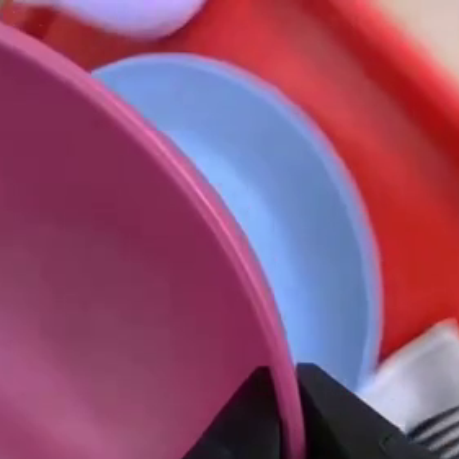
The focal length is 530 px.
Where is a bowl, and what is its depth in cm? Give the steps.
Location: (245, 136)
Edges: (174, 54), (378, 345)
Size in the image = √((378 - 174)² + (345 - 54)²) = 355 px
Real size ≈ 17.2 cm
Distance from the camera = focal length · real size / size in the image = 530 · 17.2 / 355 = 25.7 cm
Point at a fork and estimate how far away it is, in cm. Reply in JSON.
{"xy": [453, 433], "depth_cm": 25.3}
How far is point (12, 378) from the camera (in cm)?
13.9
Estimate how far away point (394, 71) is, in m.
0.23
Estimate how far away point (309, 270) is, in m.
0.27
